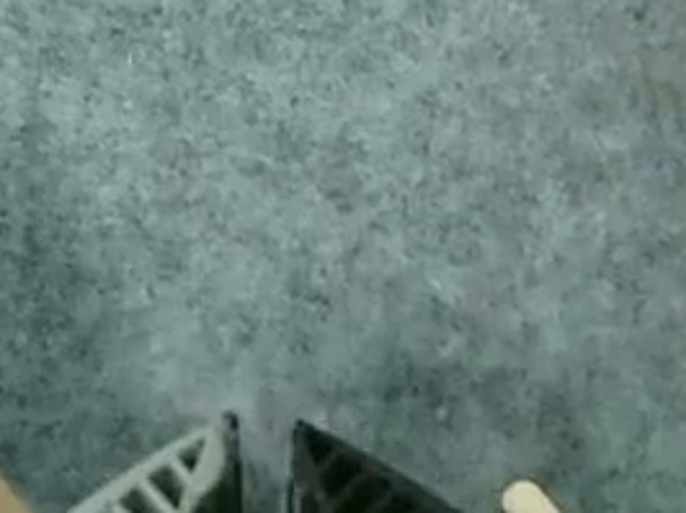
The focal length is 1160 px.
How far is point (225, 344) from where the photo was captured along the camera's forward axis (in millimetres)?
166

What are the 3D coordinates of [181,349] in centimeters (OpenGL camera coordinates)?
(-2.3, -1.3, -16.6)

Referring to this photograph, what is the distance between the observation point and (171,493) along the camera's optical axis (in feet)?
0.399

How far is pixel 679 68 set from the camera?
0.574 feet

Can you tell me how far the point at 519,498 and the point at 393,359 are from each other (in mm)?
26

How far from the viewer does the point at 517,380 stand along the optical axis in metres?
0.166

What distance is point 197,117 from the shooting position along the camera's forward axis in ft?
0.563

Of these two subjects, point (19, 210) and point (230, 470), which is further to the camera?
point (19, 210)

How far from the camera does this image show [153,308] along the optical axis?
16.7 centimetres

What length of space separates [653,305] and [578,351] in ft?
0.043

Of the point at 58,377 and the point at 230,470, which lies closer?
the point at 230,470

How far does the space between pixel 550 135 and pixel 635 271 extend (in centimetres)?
2.4

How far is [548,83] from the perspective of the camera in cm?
17.4

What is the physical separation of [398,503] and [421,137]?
7.0 centimetres

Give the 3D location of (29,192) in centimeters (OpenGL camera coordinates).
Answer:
(-4.5, 0.9, -16.9)

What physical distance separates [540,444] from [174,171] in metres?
0.066

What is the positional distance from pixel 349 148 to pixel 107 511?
7.5cm

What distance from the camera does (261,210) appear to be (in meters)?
0.169

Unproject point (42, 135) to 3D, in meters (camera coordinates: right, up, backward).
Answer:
(-0.044, 0.018, -0.170)

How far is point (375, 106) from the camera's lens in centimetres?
17.3
